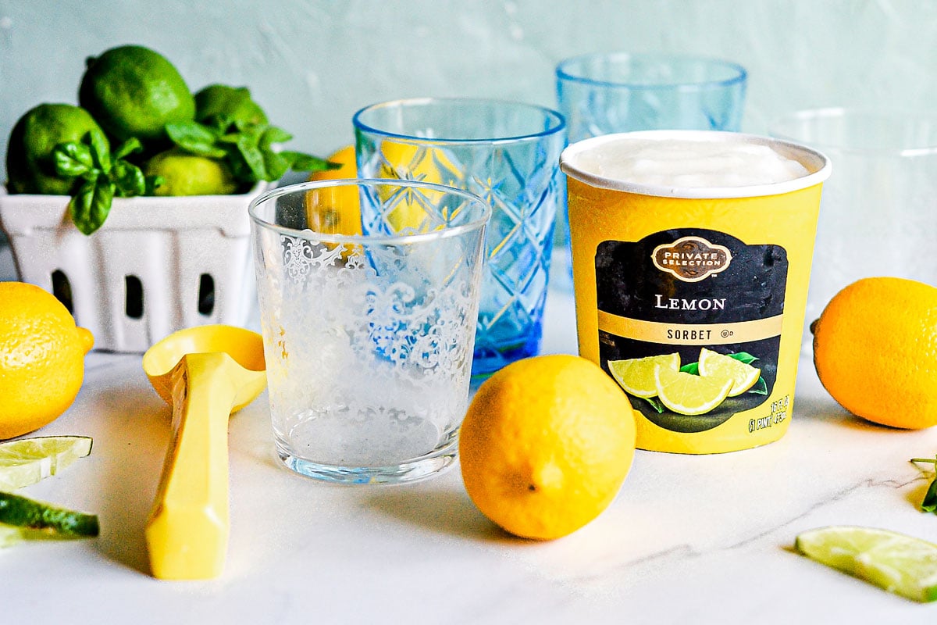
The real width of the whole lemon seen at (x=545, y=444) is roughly 5.9 centimetres.
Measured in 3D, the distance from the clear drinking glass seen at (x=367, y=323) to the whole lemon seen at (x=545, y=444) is 8.3 centimetres.
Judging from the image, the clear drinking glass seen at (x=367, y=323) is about 10.5 centimetres long.
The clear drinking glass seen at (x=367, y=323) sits 50.8 centimetres from the camera.
